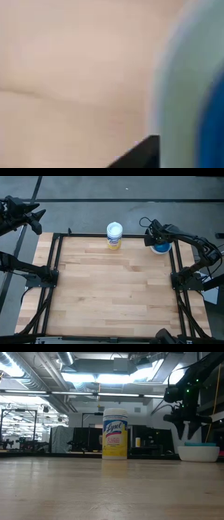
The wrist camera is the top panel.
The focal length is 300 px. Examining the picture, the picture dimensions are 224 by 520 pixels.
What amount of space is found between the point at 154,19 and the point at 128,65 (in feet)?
0.106

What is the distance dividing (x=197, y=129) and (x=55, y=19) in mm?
114

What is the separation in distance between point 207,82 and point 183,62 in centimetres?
1.6

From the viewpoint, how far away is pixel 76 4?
7.76 inches

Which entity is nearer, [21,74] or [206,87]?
[206,87]

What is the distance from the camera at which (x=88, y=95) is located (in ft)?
0.648

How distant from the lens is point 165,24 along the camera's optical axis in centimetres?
18.7

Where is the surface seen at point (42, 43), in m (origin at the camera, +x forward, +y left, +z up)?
(0.202, 0.041, 0.025)

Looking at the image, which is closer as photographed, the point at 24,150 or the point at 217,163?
the point at 217,163

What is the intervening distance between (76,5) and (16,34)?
0.136ft

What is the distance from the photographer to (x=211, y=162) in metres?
0.141

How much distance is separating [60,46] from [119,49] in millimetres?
36

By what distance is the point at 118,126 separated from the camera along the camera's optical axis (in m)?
0.195

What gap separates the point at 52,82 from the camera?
202 mm

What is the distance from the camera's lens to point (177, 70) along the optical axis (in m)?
0.133

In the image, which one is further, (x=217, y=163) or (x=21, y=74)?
(x=21, y=74)

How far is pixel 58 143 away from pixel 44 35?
0.222 ft

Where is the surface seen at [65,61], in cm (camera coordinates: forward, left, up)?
(20.0, 2.7, 1.4)

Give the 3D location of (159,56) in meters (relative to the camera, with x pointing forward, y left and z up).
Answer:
(0.188, -0.030, 0.017)

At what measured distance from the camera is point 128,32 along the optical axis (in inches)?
7.54

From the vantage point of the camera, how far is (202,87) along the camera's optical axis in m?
0.137
